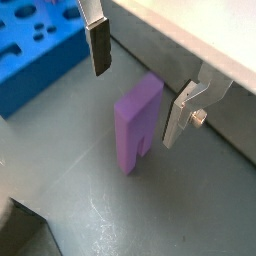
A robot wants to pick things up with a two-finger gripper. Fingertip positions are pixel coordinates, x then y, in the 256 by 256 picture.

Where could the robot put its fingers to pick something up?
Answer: [[119, 97], [158, 145]]

